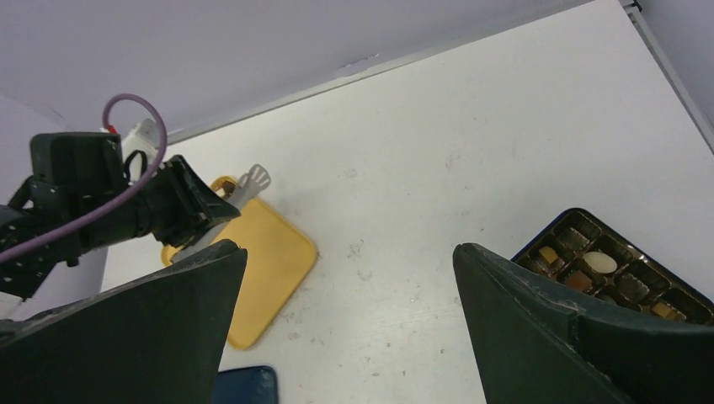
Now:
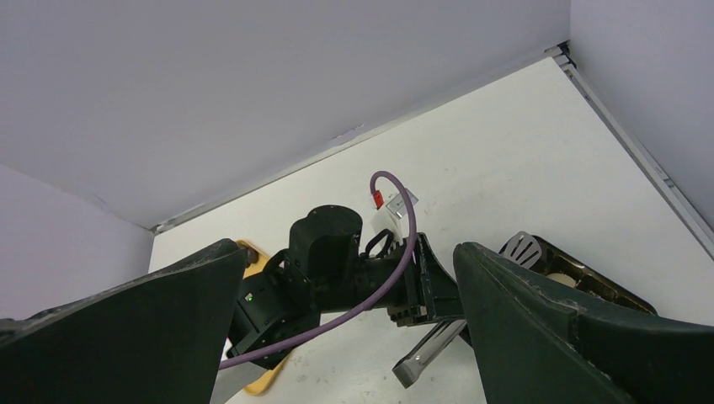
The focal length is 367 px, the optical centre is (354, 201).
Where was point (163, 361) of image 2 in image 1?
on the gripper
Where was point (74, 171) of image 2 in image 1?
[20, 74]
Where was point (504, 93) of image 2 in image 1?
[552, 34]
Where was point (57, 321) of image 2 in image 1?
on the gripper
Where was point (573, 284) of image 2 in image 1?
[613, 269]
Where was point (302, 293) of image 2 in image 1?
moved
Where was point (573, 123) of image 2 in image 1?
[632, 79]
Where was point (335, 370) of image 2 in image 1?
[332, 331]
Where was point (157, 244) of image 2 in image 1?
hidden
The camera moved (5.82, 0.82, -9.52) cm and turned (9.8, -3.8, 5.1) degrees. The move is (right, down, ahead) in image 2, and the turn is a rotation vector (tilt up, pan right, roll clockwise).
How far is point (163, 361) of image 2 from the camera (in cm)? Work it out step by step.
Same point in image 1: it moves with the camera, so can't triangulate
Estimated depth: about 8.9 cm
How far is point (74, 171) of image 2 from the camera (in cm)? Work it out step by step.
Same point in image 1: (20, 74)
Lens distortion: small
With the camera's turn undone = (20, 74) rotated by (-9.8, 3.8, -5.1) degrees = (66, 172)
Disparity in x = 66 - 74 = -8 px, too small to triangulate
Estimated depth: about 85.3 cm
